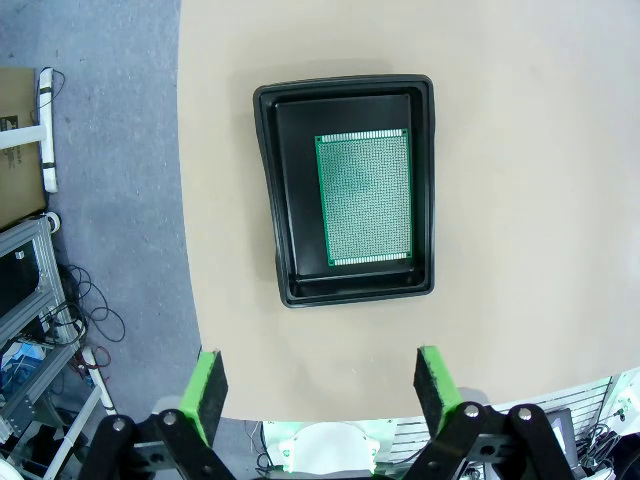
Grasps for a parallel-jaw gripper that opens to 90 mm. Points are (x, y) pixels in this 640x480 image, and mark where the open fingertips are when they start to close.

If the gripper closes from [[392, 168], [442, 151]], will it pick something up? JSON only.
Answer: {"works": true}

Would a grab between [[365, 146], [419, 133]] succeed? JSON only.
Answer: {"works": false, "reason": "too_narrow"}

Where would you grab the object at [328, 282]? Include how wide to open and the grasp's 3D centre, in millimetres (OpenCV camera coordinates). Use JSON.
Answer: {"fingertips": [[399, 188], [436, 186]], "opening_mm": 34, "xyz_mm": [86, -50, 304]}

